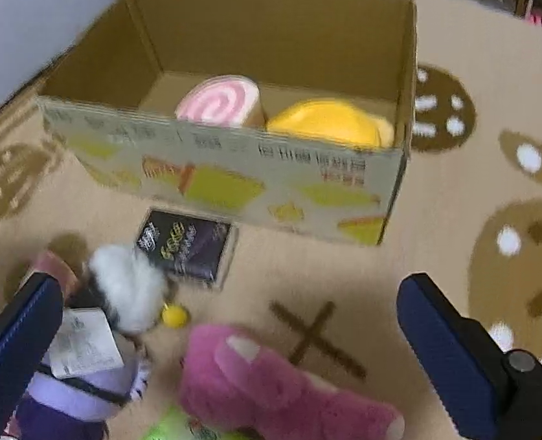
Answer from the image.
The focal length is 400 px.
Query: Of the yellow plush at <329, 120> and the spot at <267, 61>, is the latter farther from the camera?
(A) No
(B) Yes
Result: (B) Yes
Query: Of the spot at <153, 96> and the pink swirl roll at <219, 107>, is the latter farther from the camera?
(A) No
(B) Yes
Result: (A) No
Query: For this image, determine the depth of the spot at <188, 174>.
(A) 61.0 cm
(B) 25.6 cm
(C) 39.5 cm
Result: (B) 25.6 cm
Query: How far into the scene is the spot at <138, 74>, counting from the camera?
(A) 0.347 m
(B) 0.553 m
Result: (A) 0.347 m
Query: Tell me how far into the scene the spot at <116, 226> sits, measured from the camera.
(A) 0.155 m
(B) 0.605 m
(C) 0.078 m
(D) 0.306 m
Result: (D) 0.306 m
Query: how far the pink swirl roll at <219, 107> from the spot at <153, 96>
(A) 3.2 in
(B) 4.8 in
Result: (B) 4.8 in
